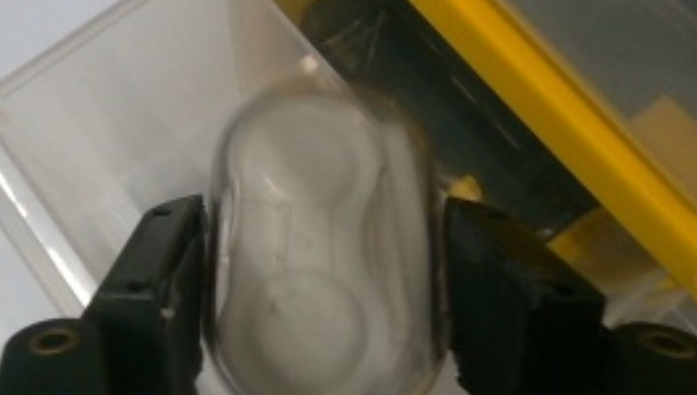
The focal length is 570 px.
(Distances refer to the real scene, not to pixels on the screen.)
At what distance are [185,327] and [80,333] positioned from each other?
0.02 m

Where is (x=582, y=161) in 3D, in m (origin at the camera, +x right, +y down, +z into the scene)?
(0.045, -0.007, 0.119)

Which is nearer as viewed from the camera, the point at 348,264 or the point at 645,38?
the point at 348,264

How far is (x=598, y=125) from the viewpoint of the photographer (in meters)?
0.12

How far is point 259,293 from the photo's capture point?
0.253 feet

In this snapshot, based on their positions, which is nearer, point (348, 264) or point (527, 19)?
point (348, 264)

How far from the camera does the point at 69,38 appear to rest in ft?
0.41

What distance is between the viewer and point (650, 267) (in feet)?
0.40

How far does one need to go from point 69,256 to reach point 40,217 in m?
0.01

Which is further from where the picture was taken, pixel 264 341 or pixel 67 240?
pixel 67 240

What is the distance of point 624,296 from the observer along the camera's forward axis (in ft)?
0.41

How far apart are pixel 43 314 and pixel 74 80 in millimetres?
115

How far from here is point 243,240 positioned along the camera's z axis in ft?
0.26

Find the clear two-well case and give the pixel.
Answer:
(327,285)

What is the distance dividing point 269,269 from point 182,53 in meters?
0.08

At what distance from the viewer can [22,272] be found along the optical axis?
202mm

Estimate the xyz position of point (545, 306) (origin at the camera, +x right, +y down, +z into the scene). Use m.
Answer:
(0.023, 0.013, 0.073)

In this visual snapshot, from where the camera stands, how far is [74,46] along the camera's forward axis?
12.4cm
